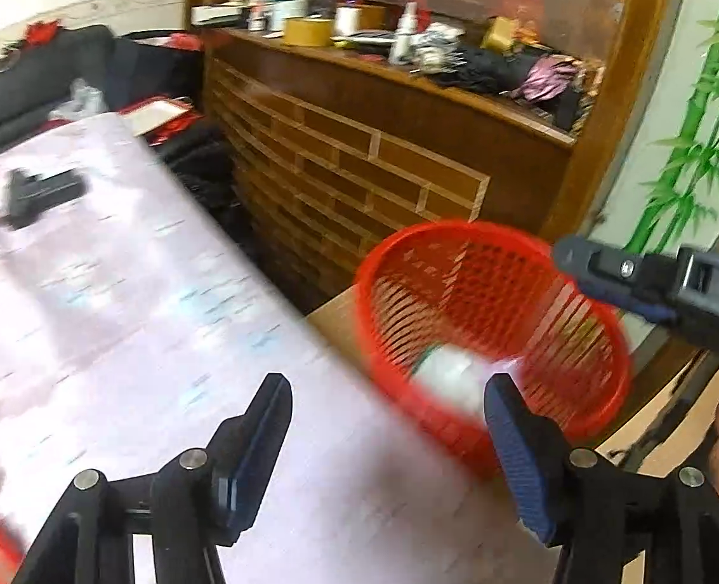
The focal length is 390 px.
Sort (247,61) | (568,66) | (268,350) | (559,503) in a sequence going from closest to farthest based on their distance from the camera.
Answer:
1. (559,503)
2. (268,350)
3. (568,66)
4. (247,61)

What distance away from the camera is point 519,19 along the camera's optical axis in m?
0.490

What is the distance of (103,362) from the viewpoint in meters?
0.229

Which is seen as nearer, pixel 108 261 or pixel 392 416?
pixel 392 416

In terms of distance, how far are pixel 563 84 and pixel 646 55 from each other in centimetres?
15.5

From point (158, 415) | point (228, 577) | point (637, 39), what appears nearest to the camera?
point (228, 577)

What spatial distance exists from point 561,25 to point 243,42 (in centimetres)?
73.4

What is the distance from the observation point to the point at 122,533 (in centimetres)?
6.0

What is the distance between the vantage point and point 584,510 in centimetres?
5.3

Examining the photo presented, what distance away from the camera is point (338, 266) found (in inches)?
34.98

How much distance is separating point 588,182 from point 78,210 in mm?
619

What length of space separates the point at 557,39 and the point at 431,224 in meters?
0.450

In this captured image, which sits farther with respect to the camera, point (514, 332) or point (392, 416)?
point (514, 332)

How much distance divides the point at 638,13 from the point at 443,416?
47.5cm

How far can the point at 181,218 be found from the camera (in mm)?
346

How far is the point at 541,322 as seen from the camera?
1.118 feet

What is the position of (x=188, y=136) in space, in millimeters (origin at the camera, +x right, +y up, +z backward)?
(-492, 433, -967)

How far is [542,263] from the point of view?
0.319m

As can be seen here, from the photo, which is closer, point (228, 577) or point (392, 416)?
point (228, 577)

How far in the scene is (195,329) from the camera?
25.8 centimetres

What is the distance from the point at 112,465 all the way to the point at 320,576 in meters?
0.134

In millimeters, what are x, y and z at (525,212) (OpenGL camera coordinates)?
(242, 117, -529)

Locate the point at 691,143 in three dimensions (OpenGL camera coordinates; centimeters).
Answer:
(48.4, 21.7, -38.7)
